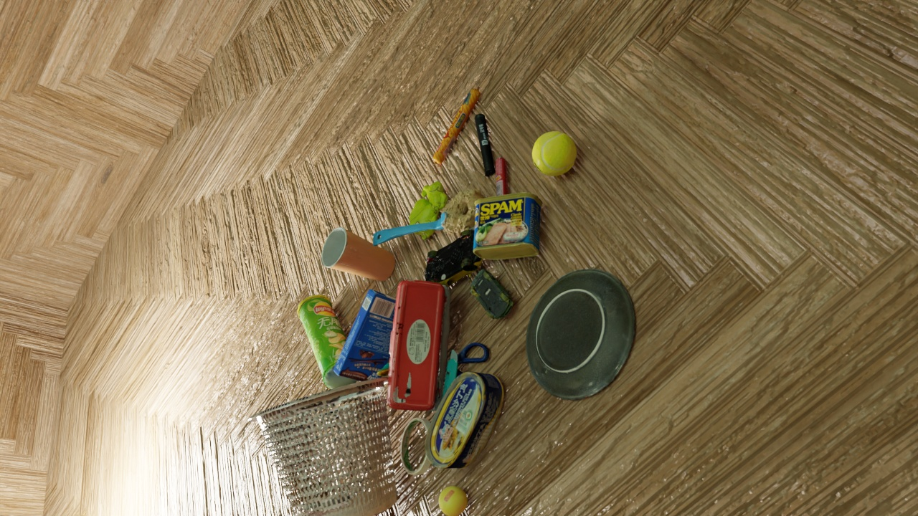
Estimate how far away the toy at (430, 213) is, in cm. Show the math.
Edge pixels: (439, 181), (417, 234)
Actual size: about 10.4 cm
Apparent size = sqrt((439 - 417)^2 + (234 - 181)^2) = 57 px
Focal length: about 660 px
Distance from the camera = focal length * actual size / apparent size = 660 * 10.4 / 57 = 120.4 cm
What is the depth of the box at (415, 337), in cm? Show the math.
Edge pixels: (423, 281), (413, 410)
Actual size: about 20.6 cm
Apparent size = sqrt((423 - 413)^2 + (410 - 281)^2) = 129 px
Distance from the camera = focal length * actual size / apparent size = 660 * 20.6 / 129 = 105.4 cm
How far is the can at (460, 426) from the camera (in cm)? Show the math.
Edge pixels: (490, 374), (439, 467)
Actual size: about 15.2 cm
Apparent size = sqrt((490 - 439)^2 + (467 - 374)^2) = 106 px
Distance from the camera = focal length * actual size / apparent size = 660 * 15.2 / 106 = 94.6 cm
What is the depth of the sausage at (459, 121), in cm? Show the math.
Edge pixels: (478, 88), (436, 163)
Actual size: about 16.0 cm
Apparent size = sqrt((478 - 436)^2 + (163 - 88)^2) = 86 px
Distance from the camera = focal length * actual size / apparent size = 660 * 16.0 / 86 = 122.8 cm
